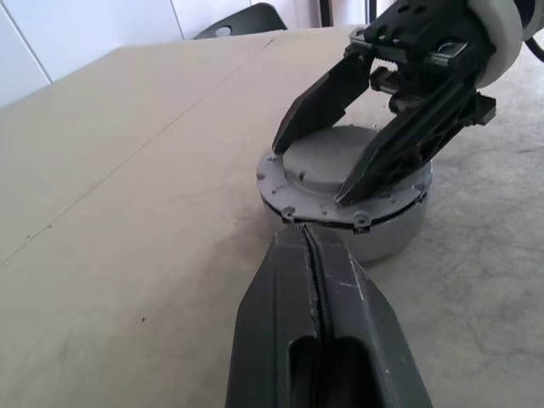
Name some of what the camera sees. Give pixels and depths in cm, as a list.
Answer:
- motor housing (393, 240): 15.8 cm

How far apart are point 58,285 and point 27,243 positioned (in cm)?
6.8

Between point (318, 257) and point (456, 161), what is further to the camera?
point (456, 161)

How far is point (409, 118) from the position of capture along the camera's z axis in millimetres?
137

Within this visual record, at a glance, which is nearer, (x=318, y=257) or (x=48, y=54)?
(x=318, y=257)

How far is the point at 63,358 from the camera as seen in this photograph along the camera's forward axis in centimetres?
16.9

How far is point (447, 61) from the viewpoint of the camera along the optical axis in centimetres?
13.6

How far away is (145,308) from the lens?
181 millimetres

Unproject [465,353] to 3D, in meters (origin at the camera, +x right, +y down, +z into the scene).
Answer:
(0.077, 0.060, 0.132)

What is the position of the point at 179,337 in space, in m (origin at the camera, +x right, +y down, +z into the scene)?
(-0.046, 0.066, 0.164)

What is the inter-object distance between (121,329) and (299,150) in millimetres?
136

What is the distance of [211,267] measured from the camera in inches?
7.68

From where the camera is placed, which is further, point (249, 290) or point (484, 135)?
point (484, 135)

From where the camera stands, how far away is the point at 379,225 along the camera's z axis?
146 millimetres

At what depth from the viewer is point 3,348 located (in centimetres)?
18.1

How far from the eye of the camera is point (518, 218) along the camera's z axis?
17.7 centimetres

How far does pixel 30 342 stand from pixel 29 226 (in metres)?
0.123

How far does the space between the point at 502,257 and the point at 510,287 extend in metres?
0.018
